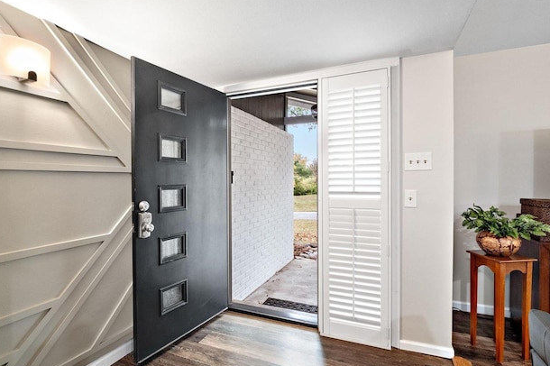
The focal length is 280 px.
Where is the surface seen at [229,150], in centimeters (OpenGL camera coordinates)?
(-46, 33, -288)

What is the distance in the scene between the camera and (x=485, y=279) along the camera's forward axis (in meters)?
2.65

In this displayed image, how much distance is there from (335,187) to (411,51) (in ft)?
3.68

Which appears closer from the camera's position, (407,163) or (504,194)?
(407,163)

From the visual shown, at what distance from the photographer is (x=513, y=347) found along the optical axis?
6.85 feet

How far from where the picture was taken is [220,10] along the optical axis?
1.54 metres

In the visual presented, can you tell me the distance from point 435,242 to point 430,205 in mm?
266

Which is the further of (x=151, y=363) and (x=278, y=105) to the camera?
(x=278, y=105)

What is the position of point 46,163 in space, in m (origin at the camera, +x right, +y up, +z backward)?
(-1.31, 0.11, -1.62)

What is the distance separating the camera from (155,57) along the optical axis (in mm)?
2145

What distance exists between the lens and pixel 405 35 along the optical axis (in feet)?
5.90

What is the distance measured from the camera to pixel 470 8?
4.95ft

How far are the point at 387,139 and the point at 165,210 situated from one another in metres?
1.73

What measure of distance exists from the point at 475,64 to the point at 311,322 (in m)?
2.82

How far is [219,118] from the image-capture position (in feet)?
8.80

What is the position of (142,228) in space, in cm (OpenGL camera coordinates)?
(-88, -30, -188)

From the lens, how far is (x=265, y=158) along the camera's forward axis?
4037mm

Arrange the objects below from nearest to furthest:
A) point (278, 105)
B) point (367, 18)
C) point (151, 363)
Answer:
1. point (367, 18)
2. point (151, 363)
3. point (278, 105)

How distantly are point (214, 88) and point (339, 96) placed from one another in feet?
4.01

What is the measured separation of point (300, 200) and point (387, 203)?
4439mm

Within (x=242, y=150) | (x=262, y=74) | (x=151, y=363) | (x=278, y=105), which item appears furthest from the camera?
(x=278, y=105)

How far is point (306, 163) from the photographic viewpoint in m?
6.43
